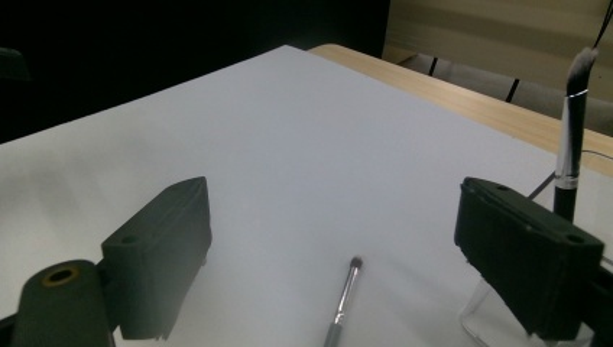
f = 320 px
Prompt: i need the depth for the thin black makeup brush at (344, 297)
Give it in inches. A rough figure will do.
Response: 8 in.

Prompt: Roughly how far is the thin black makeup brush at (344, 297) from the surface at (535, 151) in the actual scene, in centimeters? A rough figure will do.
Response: 24 cm.

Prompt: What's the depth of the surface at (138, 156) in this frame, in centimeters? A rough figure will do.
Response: 34 cm.

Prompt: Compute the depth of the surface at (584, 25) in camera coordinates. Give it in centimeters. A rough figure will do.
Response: 103 cm.

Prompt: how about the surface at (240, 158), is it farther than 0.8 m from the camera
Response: No.

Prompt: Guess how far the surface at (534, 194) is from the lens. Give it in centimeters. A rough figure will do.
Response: 26 cm.

